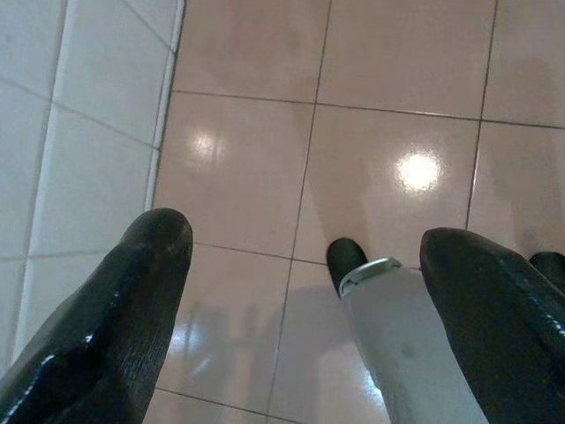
The distance from the camera to the spot at (x=368, y=88) is sixty-five centimetres.
From the viewpoint of this photo, the spot at (x=115, y=281) is six centimetres away.
The range from the camera to the spot at (x=500, y=373) is seven centimetres.
In this image, the depth of the spot at (x=259, y=83) is roughly sixty-nine centimetres.
The z-distance from the camera to the spot at (x=322, y=105) is sixty-seven centimetres.
